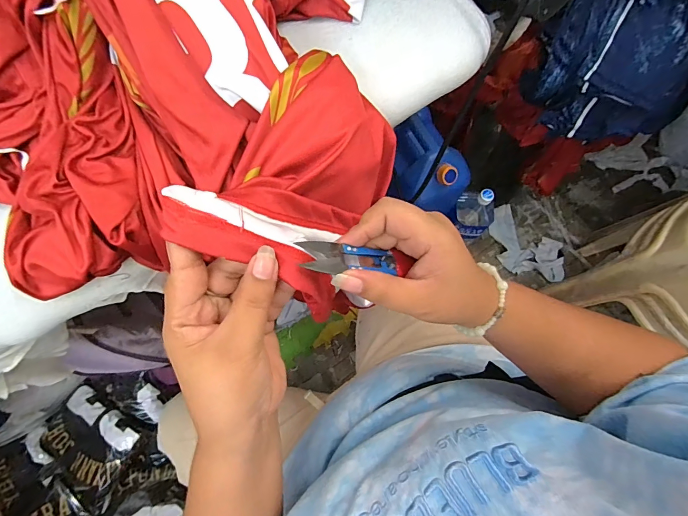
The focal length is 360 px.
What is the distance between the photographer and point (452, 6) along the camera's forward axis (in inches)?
15.77

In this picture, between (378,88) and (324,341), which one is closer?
(378,88)

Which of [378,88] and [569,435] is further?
[378,88]

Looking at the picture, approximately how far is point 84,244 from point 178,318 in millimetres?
143

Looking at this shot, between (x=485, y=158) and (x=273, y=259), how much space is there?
3.229ft

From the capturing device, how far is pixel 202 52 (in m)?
0.276

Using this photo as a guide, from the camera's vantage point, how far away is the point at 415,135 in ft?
2.512

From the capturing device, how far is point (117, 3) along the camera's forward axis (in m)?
0.268

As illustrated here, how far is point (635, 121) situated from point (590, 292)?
33.5 centimetres

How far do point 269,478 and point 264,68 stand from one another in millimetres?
317

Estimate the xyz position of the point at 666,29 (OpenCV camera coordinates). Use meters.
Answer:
(0.481, -0.342, 0.533)

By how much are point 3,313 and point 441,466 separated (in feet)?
1.386

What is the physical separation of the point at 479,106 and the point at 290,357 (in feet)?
2.792

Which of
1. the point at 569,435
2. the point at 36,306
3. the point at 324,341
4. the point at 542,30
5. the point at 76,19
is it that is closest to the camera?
the point at 569,435

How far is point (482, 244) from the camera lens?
1.115 meters

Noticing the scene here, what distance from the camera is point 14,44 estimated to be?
0.309 metres

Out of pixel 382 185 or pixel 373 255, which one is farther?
pixel 382 185

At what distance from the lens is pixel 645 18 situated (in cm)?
52.4

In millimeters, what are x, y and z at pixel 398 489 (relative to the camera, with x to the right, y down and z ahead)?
(34, 146, 226)

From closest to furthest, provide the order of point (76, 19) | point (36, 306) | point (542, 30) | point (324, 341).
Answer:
1. point (76, 19)
2. point (36, 306)
3. point (542, 30)
4. point (324, 341)

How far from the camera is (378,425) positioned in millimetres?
347

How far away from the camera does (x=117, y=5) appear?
26.9 cm

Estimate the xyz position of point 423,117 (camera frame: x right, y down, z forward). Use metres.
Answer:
(0.173, -0.306, 0.779)
